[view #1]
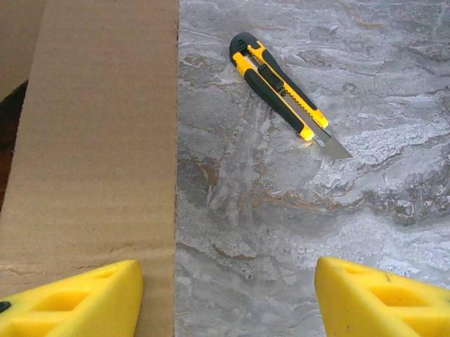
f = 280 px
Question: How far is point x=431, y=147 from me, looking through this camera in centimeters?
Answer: 27.2 cm

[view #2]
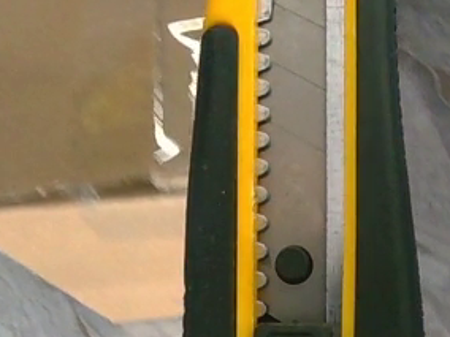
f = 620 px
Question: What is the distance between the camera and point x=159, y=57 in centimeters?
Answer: 19.4 cm

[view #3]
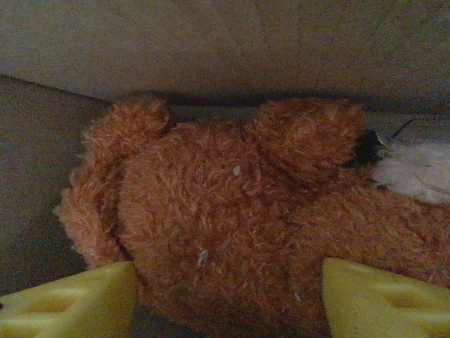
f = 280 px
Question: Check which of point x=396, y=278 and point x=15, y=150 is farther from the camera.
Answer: point x=15, y=150

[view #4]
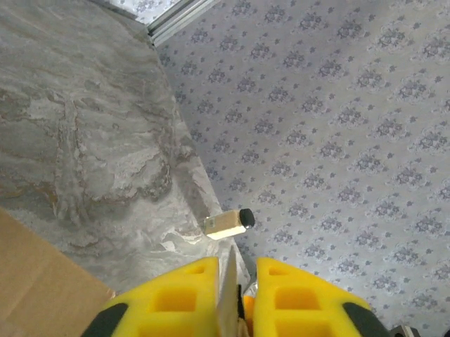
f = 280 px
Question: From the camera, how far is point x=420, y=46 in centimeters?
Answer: 54.8 cm

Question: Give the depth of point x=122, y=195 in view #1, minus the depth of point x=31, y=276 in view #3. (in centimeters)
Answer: -3.9 cm

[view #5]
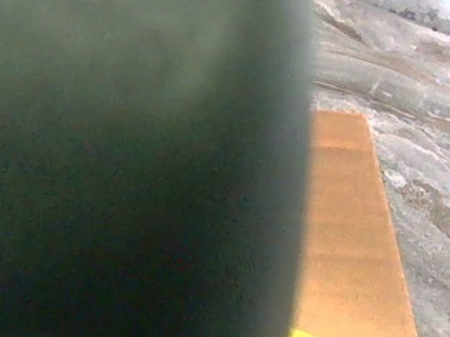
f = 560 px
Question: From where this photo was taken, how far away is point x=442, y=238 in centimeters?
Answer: 40.0 cm

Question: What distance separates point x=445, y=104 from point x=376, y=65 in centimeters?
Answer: 6.6 cm

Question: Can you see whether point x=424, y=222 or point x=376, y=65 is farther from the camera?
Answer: point x=376, y=65

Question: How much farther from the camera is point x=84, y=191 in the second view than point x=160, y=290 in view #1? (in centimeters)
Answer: 9.1 cm

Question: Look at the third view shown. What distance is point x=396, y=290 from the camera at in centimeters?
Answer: 7.1 cm

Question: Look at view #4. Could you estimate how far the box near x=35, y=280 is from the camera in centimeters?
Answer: 15.4 cm

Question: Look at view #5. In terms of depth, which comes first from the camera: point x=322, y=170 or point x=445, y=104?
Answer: point x=322, y=170

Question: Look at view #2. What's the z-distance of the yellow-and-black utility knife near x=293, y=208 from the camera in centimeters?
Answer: 8.7 cm

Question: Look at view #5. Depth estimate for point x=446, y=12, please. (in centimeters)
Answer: 55.5 cm

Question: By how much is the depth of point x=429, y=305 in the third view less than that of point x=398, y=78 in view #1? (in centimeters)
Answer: 23.2 cm

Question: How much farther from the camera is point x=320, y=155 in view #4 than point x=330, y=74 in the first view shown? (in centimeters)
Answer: 35.9 cm

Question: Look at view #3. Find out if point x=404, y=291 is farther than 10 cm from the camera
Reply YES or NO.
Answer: NO

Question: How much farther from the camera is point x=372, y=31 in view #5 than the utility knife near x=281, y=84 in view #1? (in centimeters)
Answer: 24.7 cm

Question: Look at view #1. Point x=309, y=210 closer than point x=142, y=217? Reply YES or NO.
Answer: NO

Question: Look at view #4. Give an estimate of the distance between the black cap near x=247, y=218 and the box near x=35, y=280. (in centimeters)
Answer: 44.6 cm

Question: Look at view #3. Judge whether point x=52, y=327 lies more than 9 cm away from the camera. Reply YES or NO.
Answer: NO

